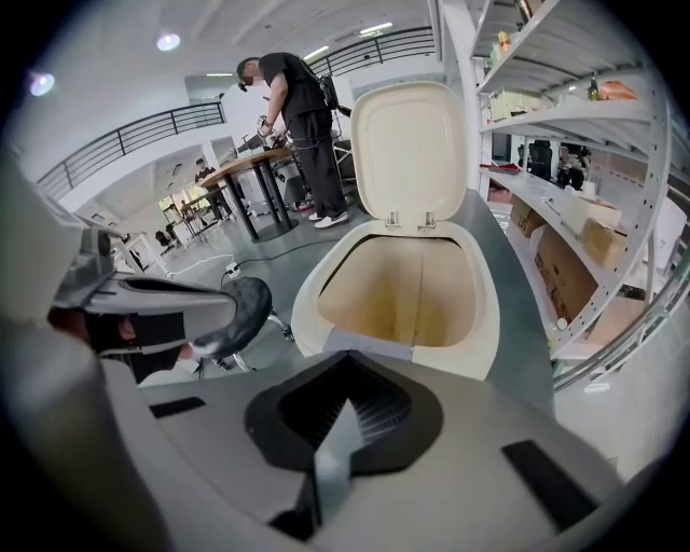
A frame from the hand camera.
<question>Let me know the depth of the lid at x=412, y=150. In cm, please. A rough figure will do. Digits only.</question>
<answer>22</answer>
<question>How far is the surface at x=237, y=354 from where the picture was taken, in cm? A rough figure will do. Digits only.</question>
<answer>41</answer>
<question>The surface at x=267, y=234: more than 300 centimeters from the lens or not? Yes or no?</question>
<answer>no</answer>
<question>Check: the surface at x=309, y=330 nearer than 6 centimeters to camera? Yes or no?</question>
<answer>no</answer>
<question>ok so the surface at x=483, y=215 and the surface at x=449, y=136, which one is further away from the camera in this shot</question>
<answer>surface at x=483, y=215</answer>
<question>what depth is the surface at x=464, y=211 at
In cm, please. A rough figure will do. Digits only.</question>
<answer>112</answer>
